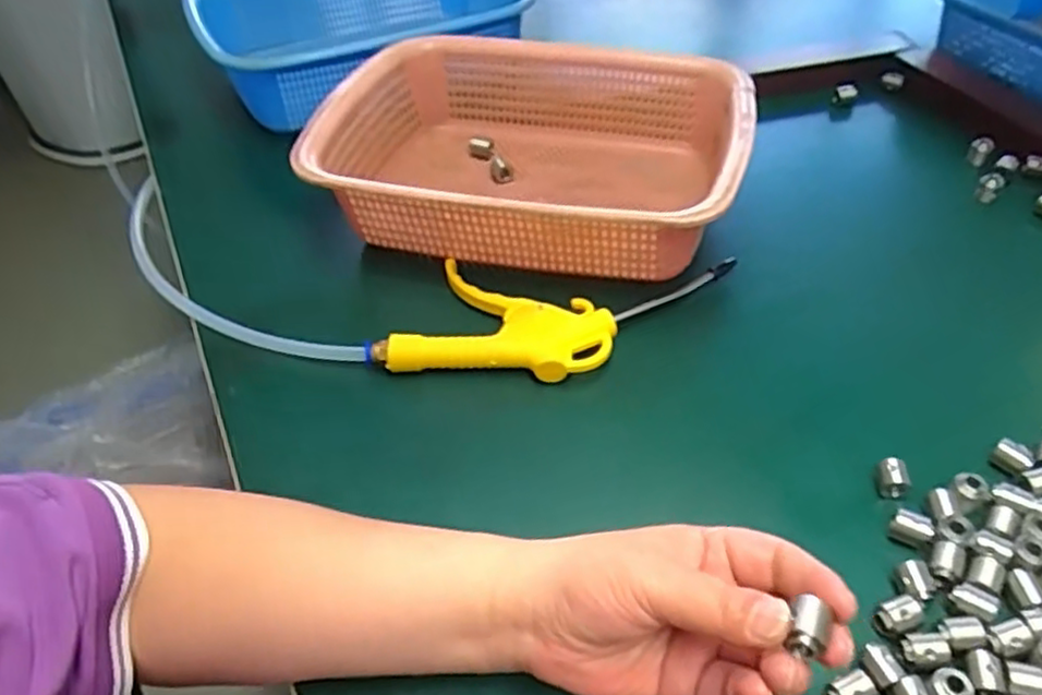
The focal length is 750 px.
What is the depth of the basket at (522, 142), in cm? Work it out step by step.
Edges: (302, 130), (745, 177)
Actual size ≈ 32.9 cm
Size in pixels = √((745 − 302)² + (177 − 130)²) = 445 px
Distance from the camera = focal length × actual size ÷ size in pixels = 750 × 32.9 ÷ 445 = 55.4 cm
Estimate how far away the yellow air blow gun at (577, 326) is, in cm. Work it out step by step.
Edges: (367, 354), (734, 260)
Actual size ≈ 24.5 cm
Size in pixels = √((734 − 367)² + (354 − 260)²) = 379 px
Distance from the camera = focal length × actual size ÷ size in pixels = 750 × 24.5 ÷ 379 = 48.5 cm
